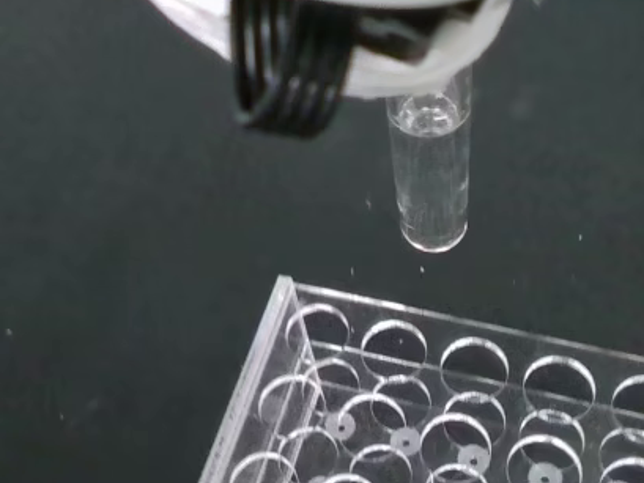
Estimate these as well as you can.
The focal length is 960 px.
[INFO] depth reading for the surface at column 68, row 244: 406 mm.
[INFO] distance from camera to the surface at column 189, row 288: 386 mm.
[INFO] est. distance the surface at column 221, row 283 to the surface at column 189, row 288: 13 mm.
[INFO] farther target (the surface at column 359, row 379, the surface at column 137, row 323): The surface at column 137, row 323.
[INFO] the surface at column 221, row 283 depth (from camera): 386 mm.
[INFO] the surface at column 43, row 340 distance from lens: 381 mm.
